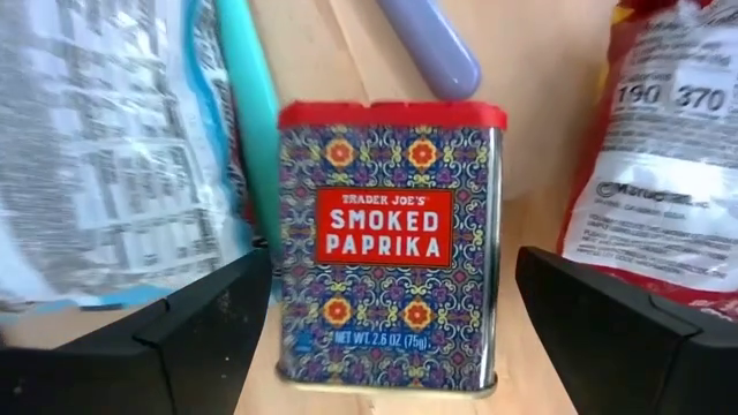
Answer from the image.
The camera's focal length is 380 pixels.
Is the horizontal gap from the teal handle at <257, 104> to the left edge bigger than half the image width? No
Tap the red lid at <465, 113> on its right side, camera view. Does the red lid at <465, 113> end up farther or closer, relative to the teal handle at <257, 104>? Closer
